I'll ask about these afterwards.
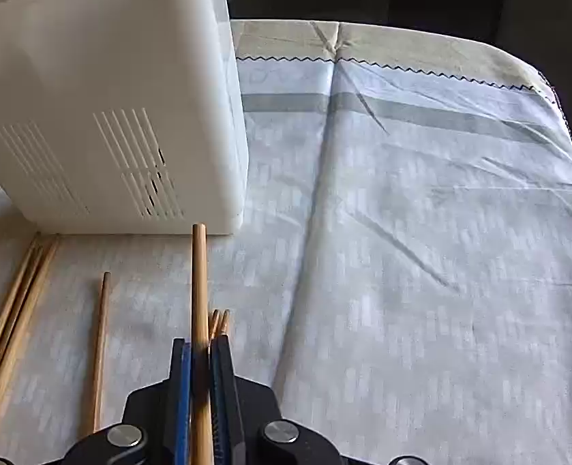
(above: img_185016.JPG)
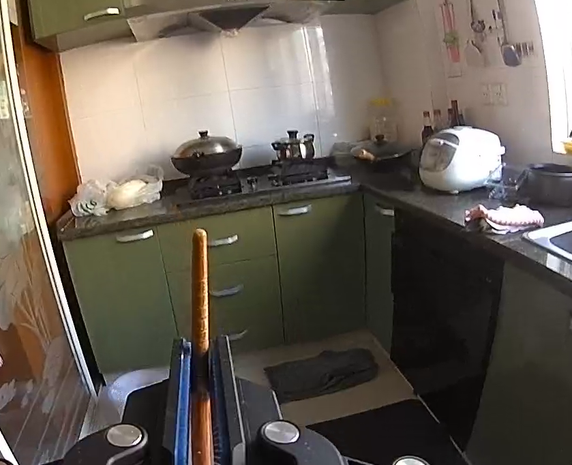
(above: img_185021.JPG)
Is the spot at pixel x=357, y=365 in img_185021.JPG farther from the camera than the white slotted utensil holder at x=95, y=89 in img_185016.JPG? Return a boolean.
True
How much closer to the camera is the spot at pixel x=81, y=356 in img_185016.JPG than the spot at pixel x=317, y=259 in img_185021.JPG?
1602 millimeters.
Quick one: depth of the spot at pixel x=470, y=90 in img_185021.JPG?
1649 millimeters.
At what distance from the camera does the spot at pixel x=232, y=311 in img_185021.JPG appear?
1771 millimeters.
